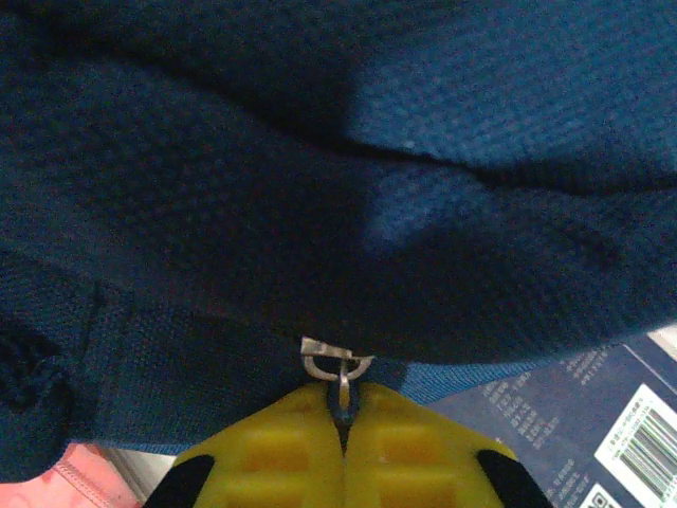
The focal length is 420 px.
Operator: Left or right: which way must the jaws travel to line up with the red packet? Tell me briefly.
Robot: Confirmed: left.
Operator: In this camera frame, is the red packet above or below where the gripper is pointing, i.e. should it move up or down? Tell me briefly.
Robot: Should be down.
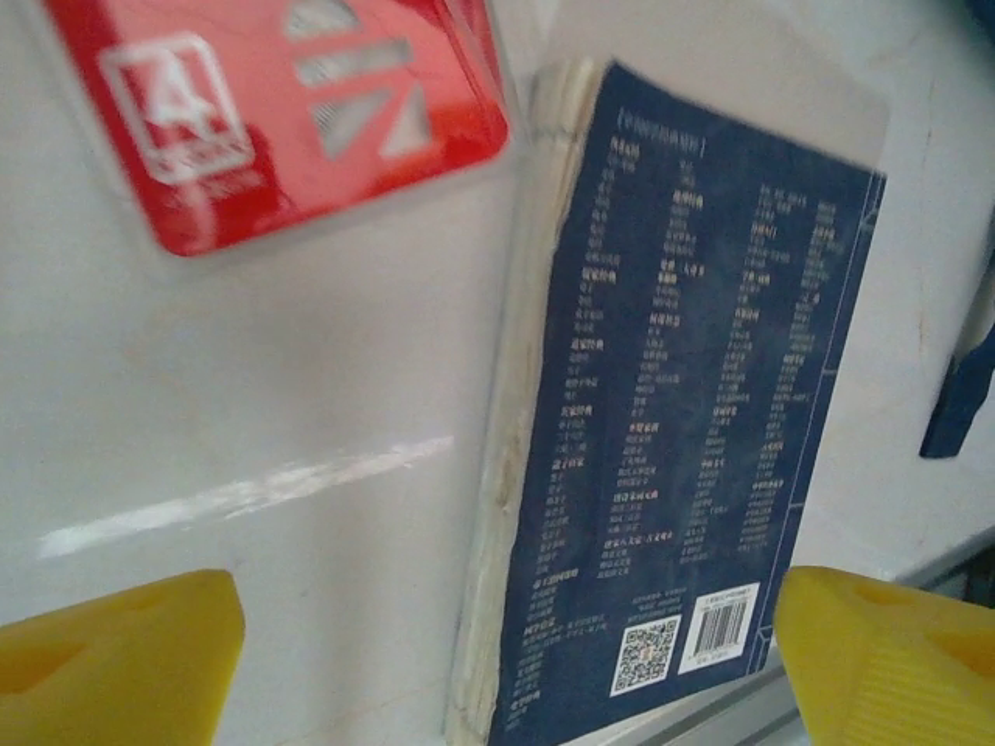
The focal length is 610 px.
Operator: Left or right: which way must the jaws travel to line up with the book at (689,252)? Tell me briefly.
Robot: Confirmed: right.
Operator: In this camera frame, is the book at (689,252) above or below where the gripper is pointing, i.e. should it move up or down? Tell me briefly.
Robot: Should be up.
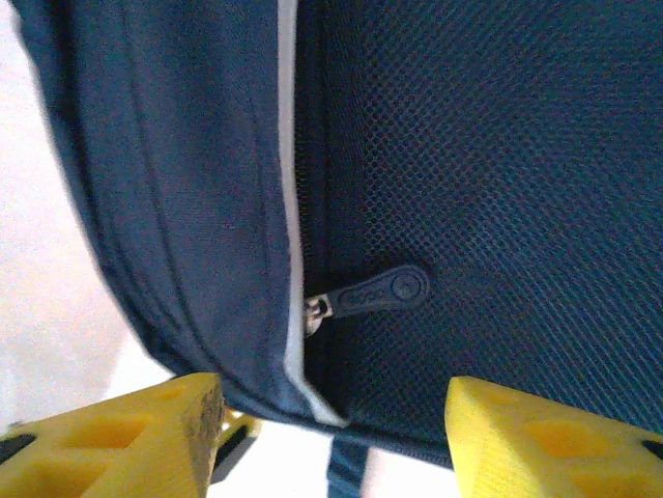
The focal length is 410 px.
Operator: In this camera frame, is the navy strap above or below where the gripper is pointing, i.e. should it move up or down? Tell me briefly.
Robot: Should be down.
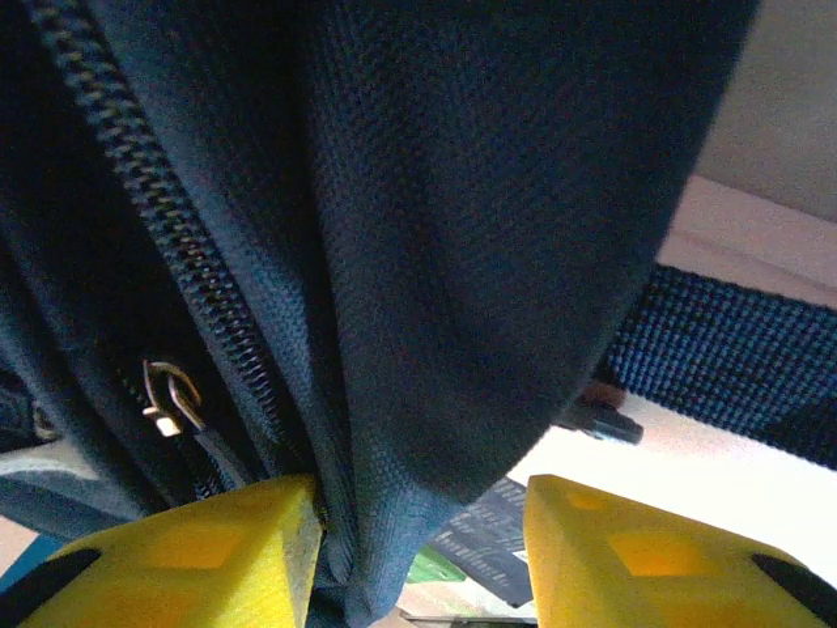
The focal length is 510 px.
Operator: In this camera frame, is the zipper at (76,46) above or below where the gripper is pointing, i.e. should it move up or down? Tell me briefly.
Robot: Should be up.
